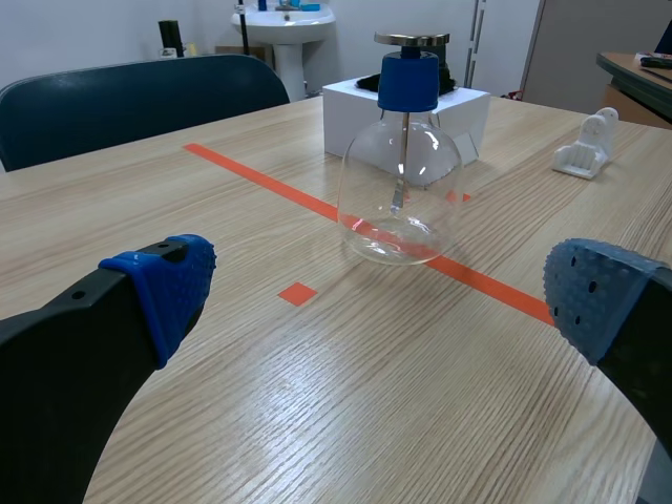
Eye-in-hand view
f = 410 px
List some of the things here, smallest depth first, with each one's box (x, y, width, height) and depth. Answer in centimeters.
- clear glass flask: [338, 110, 125, 155]; 26.8 cm
- white box: [323, 79, 167, 86]; 42.7 cm
- white plastic bracket: [553, 108, 65, 72]; 45.2 cm
- dark blue chair: [0, 55, 289, 116]; 50.0 cm
- white sink: [231, 3, 104, 98]; 212.7 cm

